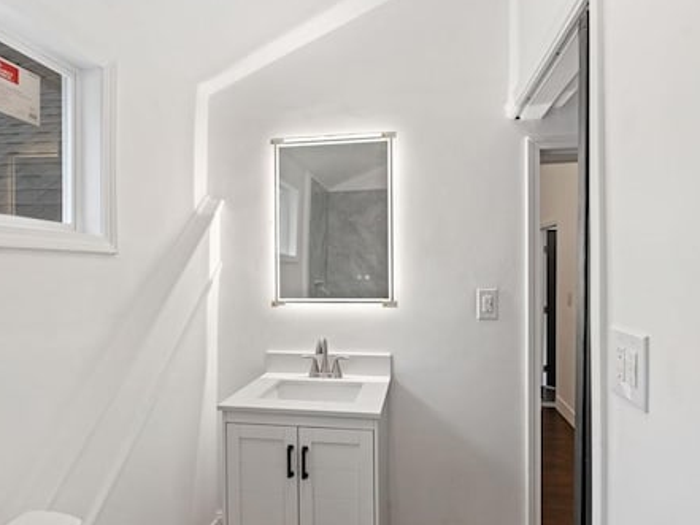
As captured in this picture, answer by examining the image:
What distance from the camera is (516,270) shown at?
6.64ft

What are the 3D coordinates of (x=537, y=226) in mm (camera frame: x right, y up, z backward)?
(870, 169, -2003)

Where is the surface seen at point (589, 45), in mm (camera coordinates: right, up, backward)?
(557, 504, -1004)

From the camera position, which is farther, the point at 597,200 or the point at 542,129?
the point at 542,129

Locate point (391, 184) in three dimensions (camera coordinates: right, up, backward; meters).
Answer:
(0.21, 0.38, -2.15)

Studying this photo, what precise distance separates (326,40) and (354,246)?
3.42ft

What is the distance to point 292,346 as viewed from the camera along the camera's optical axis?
7.32ft

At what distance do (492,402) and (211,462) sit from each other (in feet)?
4.73

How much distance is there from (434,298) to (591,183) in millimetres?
1181

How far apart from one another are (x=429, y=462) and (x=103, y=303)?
5.18ft

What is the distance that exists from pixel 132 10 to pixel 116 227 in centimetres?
80

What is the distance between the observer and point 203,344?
221 centimetres

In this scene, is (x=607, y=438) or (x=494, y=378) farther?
(x=494, y=378)

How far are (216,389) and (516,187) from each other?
5.94ft

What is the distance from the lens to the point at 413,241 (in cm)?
213

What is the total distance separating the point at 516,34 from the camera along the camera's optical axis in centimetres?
193

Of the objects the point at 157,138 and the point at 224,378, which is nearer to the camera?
the point at 157,138

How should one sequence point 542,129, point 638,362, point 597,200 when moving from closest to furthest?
point 638,362 → point 597,200 → point 542,129

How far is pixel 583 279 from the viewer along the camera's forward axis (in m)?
1.07

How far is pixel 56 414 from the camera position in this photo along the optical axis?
4.30 feet

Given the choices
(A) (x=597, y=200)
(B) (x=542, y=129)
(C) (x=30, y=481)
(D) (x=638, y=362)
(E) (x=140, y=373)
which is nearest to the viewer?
(D) (x=638, y=362)

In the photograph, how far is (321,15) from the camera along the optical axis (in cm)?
214

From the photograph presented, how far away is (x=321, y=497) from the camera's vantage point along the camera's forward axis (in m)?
1.68
